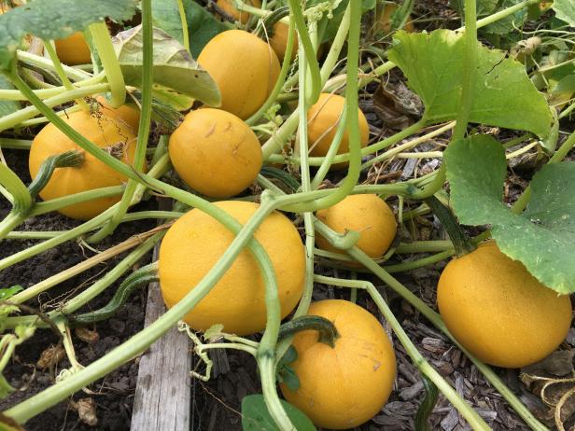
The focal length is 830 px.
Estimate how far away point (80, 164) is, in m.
0.957
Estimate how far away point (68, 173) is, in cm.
96.5
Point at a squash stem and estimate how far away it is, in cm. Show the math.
Pixel: (311, 325)
Edges: (281, 326), (337, 331)
Apparent size = √((337 − 281)² + (331 − 326)²) = 56 px
Real size ≈ 5.6 cm
Depth = focal length × real size / apparent size = 830 × 5.6 / 56 = 83.0 cm
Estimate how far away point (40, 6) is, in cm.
66.7
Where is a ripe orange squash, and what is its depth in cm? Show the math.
Pixel: (241, 277)
Edges: (159, 264), (304, 271)
Apparent size = √((304 − 159)² + (271 − 264)²) = 145 px
Real size ≈ 14.3 cm
Depth = focal length × real size / apparent size = 830 × 14.3 / 145 = 81.9 cm
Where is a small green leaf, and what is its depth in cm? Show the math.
Pixel: (488, 82)
Edges: (391, 48), (550, 119)
Apparent size = √((550 − 391)² + (119 − 48)²) = 174 px
Real size ≈ 18.5 cm
Depth = focal length × real size / apparent size = 830 × 18.5 / 174 = 88.2 cm
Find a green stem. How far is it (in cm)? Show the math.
Pixel: (279, 79)
Edges: (251, 125), (292, 20)
Apparent size = √((292 − 251)² + (125 − 20)²) = 113 px
Real size ≈ 14.4 cm
Depth = focal length × real size / apparent size = 830 × 14.4 / 113 = 105.8 cm
